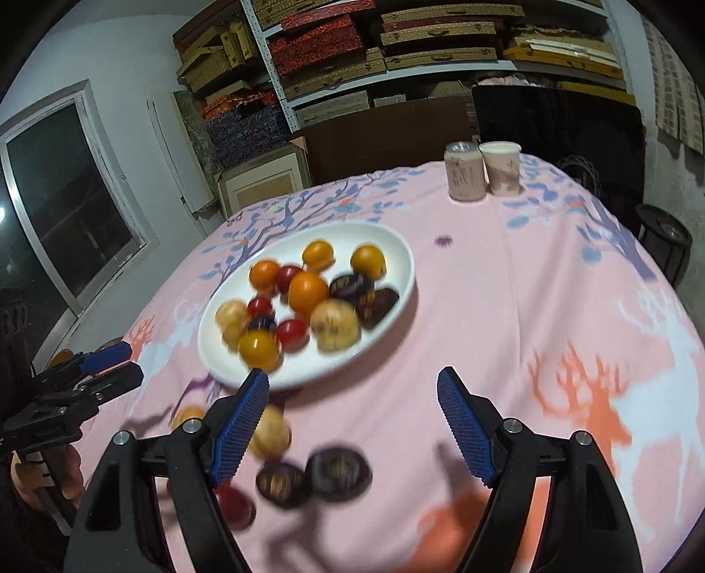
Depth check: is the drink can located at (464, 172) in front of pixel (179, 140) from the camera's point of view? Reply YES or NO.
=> YES
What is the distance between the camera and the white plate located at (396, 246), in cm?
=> That's 29.1 cm.
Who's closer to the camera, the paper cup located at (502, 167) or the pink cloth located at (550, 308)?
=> The pink cloth sits closer.
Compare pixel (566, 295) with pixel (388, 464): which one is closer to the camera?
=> Should be pixel (388, 464).
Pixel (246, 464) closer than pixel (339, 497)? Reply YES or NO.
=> NO
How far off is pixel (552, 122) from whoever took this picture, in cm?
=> Its depth is about 75.6 cm.
